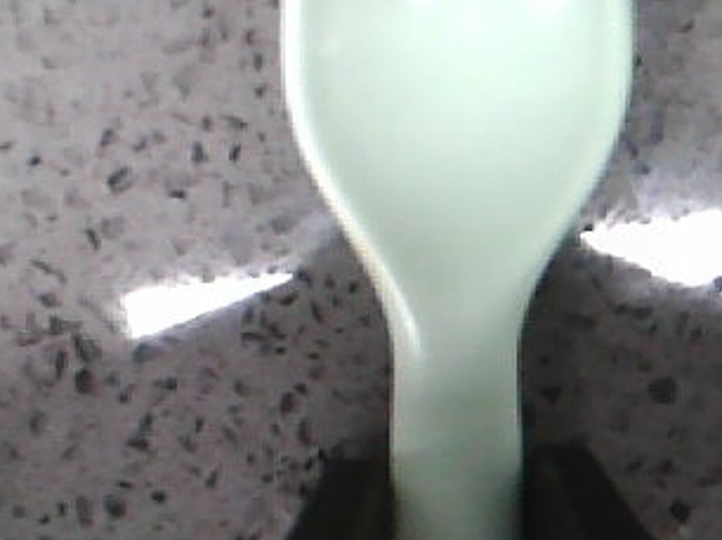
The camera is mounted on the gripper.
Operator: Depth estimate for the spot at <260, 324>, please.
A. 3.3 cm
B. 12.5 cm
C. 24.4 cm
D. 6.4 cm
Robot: B
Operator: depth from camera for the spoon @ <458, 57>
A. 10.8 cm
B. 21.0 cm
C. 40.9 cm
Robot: A
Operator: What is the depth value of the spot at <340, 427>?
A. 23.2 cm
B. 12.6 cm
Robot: B
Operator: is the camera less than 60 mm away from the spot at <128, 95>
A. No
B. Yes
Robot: A
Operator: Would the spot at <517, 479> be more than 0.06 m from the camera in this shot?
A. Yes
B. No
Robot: A
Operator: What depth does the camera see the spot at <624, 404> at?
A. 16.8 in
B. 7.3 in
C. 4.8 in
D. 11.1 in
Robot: C
